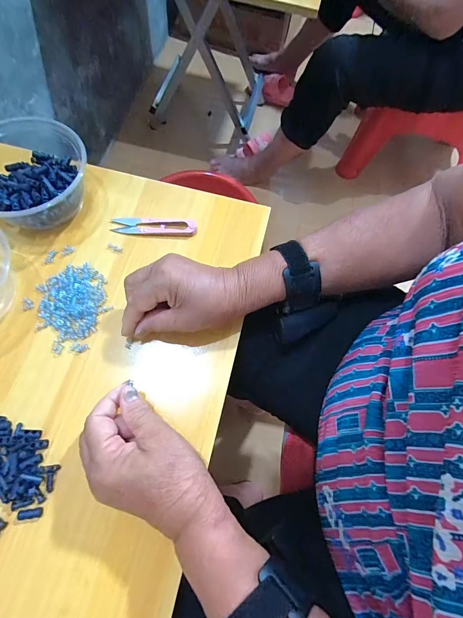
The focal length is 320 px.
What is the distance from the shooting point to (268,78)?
3.798 ft

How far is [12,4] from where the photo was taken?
600mm

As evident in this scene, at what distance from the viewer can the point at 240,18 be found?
0.98 m

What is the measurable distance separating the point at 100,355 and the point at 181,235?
0.546ft

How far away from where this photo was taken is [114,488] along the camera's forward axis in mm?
233

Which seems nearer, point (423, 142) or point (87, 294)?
point (87, 294)

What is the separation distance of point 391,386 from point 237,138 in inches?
47.73

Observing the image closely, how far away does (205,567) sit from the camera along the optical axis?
8.23 inches

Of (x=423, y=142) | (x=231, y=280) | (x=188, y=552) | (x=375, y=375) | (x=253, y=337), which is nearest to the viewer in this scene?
(x=188, y=552)

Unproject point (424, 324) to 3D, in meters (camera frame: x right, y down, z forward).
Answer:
(0.127, 0.010, 0.208)

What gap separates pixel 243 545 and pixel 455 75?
1.04 m

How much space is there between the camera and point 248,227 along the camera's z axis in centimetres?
40.0

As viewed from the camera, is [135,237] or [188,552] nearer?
[188,552]

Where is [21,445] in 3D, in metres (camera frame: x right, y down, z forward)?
(-0.192, 0.125, 0.289)

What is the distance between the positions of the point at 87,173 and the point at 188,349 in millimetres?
268

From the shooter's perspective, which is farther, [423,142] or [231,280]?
[423,142]

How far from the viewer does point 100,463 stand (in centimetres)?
23.6

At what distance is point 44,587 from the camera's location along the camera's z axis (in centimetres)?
26.3

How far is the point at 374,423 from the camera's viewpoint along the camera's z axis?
0.786ft

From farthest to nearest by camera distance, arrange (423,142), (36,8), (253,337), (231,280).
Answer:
(423,142) > (36,8) > (253,337) > (231,280)

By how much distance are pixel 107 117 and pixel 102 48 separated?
17.0 centimetres

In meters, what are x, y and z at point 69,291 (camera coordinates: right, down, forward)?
(-0.177, -0.020, 0.346)
